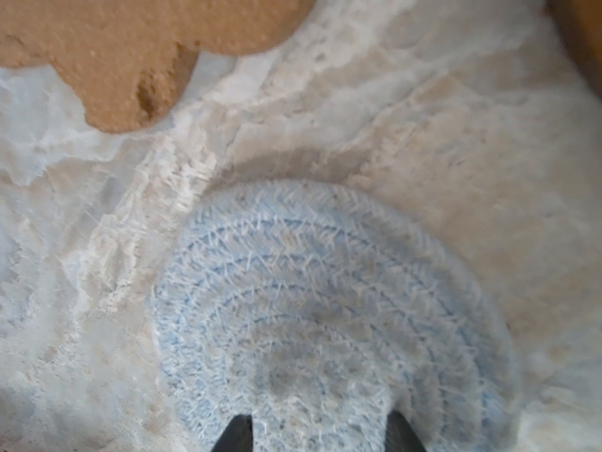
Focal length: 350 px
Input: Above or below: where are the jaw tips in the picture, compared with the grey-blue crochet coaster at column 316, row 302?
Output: Below.
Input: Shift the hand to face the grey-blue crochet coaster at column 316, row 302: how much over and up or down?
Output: 0.3 centimeters to the right, 3.2 centimeters up.
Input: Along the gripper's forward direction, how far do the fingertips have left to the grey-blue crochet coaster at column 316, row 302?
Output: 1.2 centimeters.
